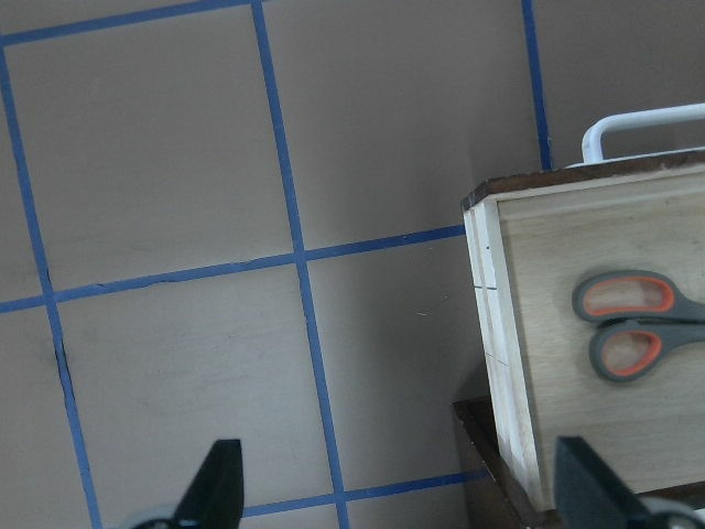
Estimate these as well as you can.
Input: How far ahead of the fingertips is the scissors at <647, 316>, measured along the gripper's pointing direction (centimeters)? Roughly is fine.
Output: Roughly 20 centimeters.
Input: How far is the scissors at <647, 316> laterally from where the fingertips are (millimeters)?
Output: Just about 194 millimeters right.
